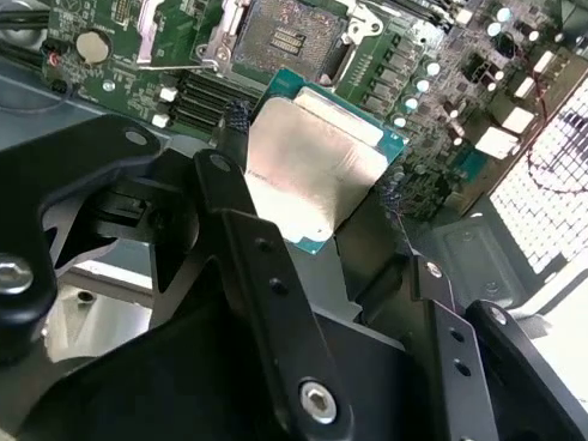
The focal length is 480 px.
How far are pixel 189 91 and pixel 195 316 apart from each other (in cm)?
26.3

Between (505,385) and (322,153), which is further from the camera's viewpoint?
(322,153)

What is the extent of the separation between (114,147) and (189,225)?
23 mm

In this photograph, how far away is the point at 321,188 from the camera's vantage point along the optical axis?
15.0 cm

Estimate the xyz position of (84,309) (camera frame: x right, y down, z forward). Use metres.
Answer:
(-0.186, 0.079, 0.415)

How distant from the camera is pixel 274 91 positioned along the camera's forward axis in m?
0.14

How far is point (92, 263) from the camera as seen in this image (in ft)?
0.68

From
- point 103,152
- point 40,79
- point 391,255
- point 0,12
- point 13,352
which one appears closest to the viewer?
point 13,352

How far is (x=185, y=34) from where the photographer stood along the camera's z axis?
29.1 cm

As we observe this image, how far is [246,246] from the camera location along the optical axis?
83mm

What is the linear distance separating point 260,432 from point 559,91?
30.3 cm

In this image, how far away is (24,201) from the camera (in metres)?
0.07

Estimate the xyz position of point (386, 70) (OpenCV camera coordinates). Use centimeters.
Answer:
(5.9, -9.6, 30.3)

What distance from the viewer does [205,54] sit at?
0.29 metres

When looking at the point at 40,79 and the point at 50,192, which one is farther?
the point at 40,79

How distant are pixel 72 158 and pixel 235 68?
0.23 meters

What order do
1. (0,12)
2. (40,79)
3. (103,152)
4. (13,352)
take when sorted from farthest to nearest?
(40,79), (0,12), (103,152), (13,352)

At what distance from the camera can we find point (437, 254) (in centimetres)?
31.6

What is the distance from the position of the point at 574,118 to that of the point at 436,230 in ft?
0.35

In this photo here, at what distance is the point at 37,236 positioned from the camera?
67 millimetres

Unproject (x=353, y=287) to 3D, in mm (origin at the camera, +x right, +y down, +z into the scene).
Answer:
(17, 19, 138)

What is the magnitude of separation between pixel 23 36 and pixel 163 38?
100 millimetres

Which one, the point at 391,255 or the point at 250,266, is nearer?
the point at 250,266
